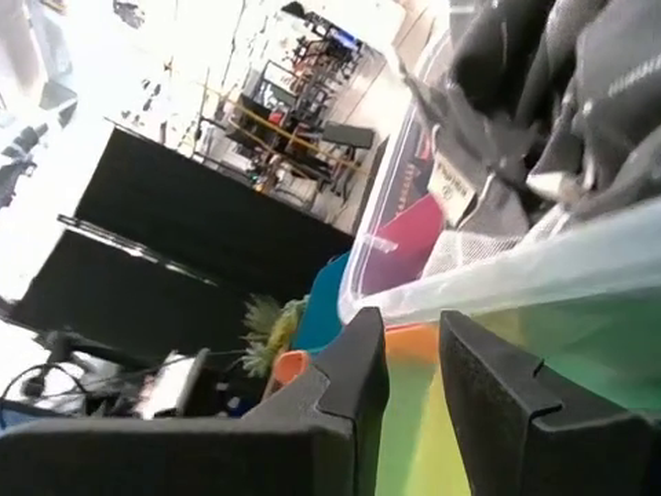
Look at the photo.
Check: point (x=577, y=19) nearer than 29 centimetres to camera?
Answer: Yes
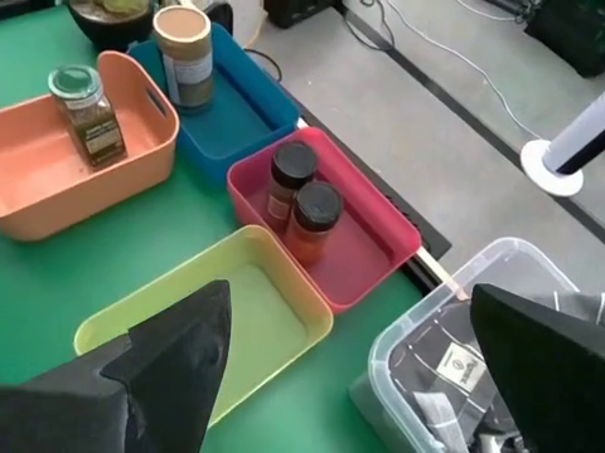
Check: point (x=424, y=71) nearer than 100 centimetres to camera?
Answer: No
